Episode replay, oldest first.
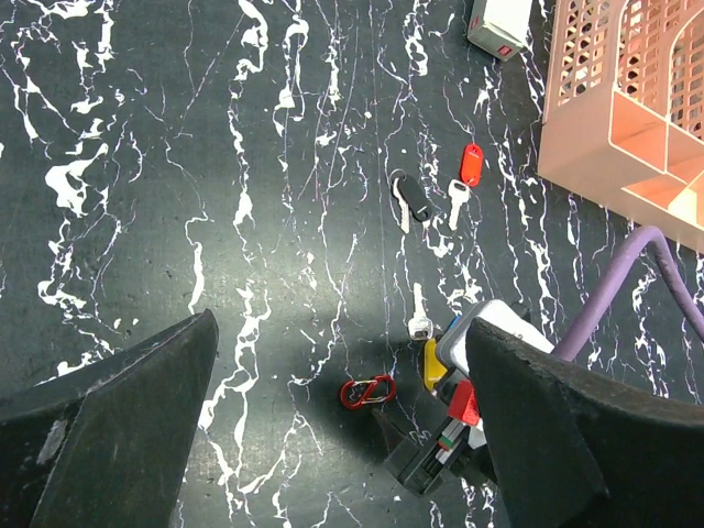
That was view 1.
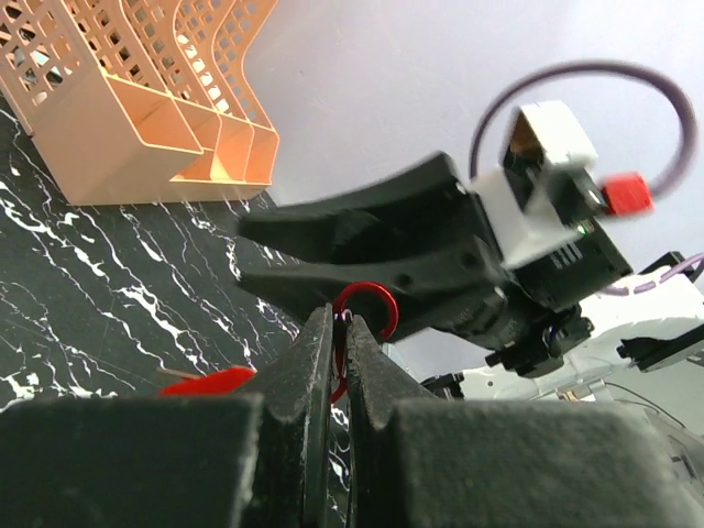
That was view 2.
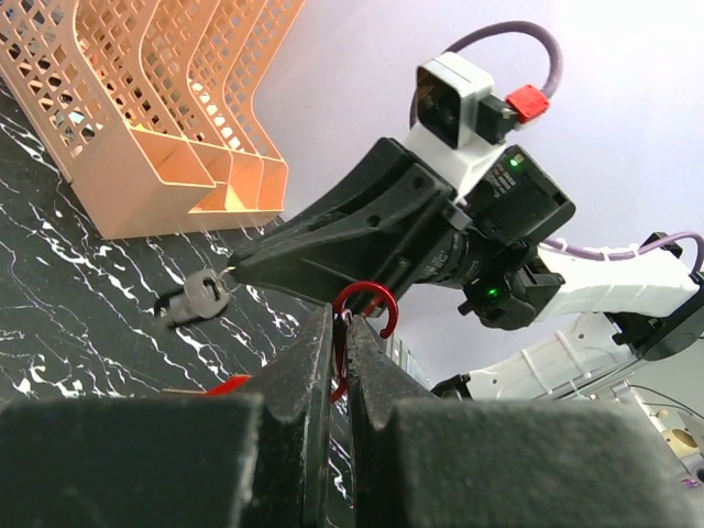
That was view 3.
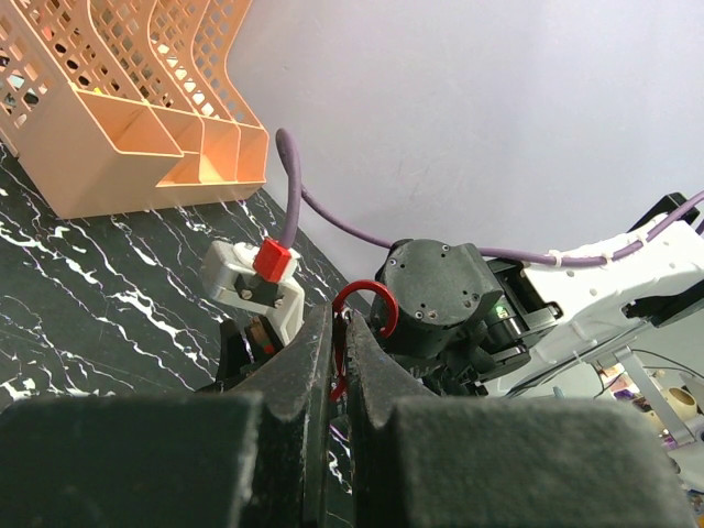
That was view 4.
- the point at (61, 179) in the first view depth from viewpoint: 0.305 metres.
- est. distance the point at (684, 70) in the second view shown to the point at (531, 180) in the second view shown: 0.620 metres.
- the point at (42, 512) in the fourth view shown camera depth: 0.029 metres.
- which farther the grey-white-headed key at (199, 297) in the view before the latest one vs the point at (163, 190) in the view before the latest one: The point at (163, 190) in the view before the latest one.
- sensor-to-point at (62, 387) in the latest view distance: 0.283 metres.
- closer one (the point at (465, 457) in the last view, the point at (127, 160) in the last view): The point at (465, 457) in the last view.
